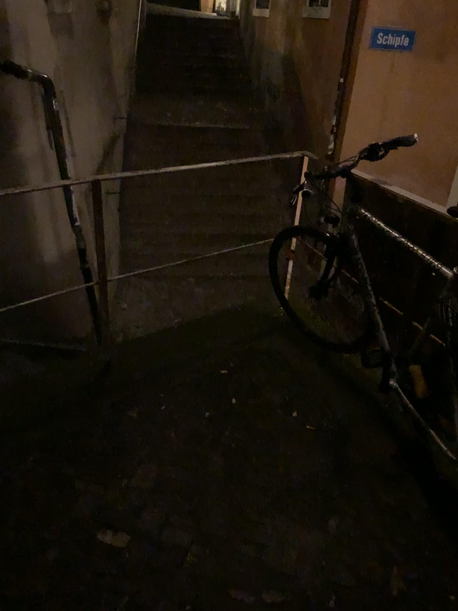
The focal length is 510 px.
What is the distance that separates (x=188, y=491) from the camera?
179 cm

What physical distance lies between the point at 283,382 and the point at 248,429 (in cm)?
39

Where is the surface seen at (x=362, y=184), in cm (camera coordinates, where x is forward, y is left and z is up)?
(223, -59, 51)

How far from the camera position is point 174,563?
154 cm

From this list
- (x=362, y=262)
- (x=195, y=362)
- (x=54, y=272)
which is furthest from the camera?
(x=54, y=272)

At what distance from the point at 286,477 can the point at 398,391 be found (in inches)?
20.4

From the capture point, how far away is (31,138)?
11.1ft

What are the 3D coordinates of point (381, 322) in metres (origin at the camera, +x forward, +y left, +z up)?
(2.02, -0.61, -0.09)

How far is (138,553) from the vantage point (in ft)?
5.13

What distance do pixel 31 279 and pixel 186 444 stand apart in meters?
2.24

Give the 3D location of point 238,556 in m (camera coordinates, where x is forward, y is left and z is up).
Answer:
(1.58, -0.03, -0.80)

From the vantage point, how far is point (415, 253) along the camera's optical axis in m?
1.70

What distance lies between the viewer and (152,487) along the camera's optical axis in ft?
5.90

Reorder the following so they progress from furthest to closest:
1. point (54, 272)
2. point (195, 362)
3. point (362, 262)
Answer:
point (54, 272) → point (195, 362) → point (362, 262)

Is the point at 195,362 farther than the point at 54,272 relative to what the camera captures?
No

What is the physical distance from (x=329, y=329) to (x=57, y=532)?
160 centimetres

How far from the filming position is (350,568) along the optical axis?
1.57 metres

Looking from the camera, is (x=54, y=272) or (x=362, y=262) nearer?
(x=362, y=262)

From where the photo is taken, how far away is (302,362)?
8.41ft

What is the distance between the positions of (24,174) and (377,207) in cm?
236

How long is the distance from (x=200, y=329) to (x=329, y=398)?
0.83m

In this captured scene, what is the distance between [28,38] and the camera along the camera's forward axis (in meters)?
3.36
